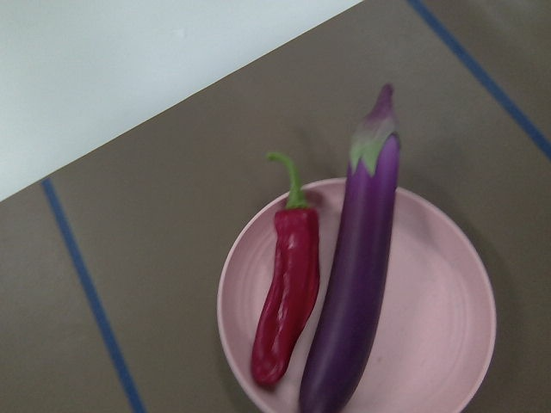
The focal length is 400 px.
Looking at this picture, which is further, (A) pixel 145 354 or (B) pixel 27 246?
(B) pixel 27 246

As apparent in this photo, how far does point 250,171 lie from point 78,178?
0.532 feet

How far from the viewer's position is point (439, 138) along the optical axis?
0.338 meters

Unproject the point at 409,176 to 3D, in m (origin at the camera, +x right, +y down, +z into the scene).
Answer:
(0.111, -0.026, 0.333)

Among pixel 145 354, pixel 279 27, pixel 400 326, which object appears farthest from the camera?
pixel 279 27

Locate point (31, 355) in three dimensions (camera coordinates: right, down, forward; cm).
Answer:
(-20.5, 12.4, 33.4)

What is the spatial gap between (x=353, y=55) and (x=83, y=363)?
0.356m

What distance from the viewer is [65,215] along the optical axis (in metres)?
0.364

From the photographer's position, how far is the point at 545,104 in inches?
13.16

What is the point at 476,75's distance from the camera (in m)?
0.349

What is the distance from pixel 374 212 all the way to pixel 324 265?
6.3cm

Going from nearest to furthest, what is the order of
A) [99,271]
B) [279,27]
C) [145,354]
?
[145,354] < [99,271] < [279,27]

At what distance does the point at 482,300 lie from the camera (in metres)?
0.281

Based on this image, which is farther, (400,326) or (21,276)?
(21,276)

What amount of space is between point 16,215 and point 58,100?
138 millimetres

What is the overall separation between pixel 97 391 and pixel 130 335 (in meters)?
0.049

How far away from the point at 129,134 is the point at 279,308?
8.55 inches

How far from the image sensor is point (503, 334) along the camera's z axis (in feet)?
0.963

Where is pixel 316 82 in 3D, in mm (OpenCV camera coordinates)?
(37, -116, 366)

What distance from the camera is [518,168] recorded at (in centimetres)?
32.3

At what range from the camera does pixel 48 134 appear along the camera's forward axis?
41.7cm

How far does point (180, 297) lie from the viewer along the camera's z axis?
331 millimetres

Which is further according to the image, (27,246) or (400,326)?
(27,246)
